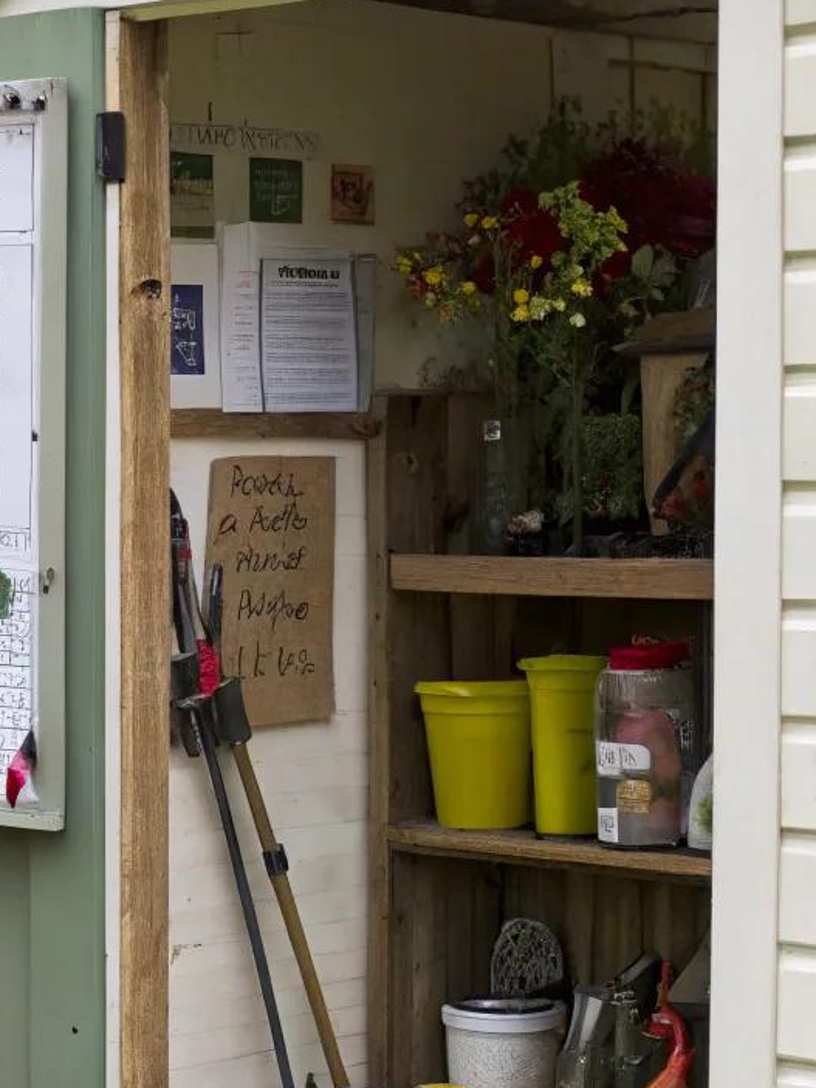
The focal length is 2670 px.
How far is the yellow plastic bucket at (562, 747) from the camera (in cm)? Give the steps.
Opposite edges: (561, 654), (561, 839)
Physical size ≈ 33.3 cm
Apparent size = 839 − 654 = 185 px
Depth = focal length × physical size ÷ apparent size = 2670 × 33.3 ÷ 185 = 480.6 cm
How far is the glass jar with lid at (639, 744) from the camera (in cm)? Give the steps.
Opposite edges: (645, 638), (645, 850)
Physical size ≈ 36.3 cm
Apparent size = 850 − 638 = 212 px
Depth = focal length × physical size ÷ apparent size = 2670 × 36.3 ÷ 212 = 457.2 cm
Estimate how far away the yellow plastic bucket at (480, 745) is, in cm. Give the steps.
Opposite edges: (473, 680), (473, 832)
Physical size ≈ 28.5 cm
Apparent size = 832 − 680 = 152 px
Depth = focal length × physical size ÷ apparent size = 2670 × 28.5 ÷ 152 = 500.6 cm
